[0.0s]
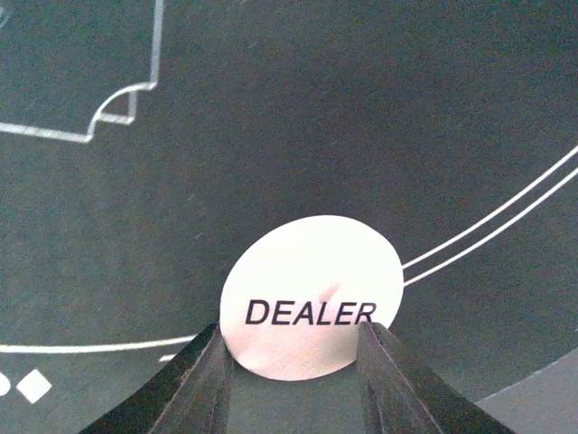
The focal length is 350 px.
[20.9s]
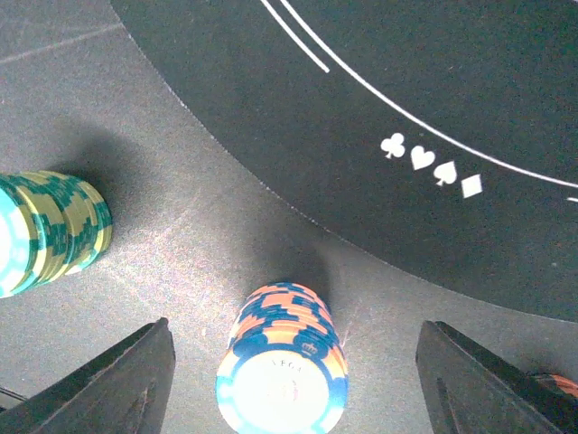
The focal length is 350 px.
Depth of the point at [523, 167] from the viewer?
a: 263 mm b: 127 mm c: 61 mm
b

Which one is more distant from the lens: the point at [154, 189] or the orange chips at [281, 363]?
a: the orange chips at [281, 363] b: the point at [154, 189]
b

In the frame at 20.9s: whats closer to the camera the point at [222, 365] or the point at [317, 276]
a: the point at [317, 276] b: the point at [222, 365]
b

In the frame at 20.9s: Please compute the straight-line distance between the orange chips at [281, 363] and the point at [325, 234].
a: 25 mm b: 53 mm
b

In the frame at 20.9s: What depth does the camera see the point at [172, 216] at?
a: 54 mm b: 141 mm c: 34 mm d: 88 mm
b

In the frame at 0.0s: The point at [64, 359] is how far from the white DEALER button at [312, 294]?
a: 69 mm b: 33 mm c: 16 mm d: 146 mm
a

